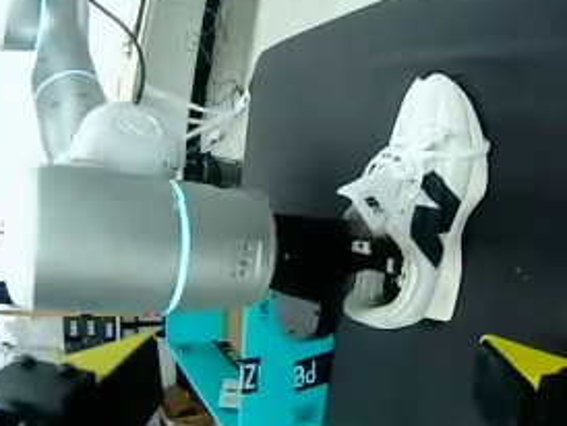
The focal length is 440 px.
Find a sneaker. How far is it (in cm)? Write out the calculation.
Position in the image: (414, 195)
Endpoints: (376, 325), (441, 75)
Apparent size = √((441 − 376)² + (325 − 75)²) = 258 px
Physical size ≈ 28.1 cm
Distance = focal length × physical size / apparent size = 440 × 28.1 / 258 = 47.9 cm
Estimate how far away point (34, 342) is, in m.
2.47
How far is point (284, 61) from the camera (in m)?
0.85
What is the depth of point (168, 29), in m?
3.28
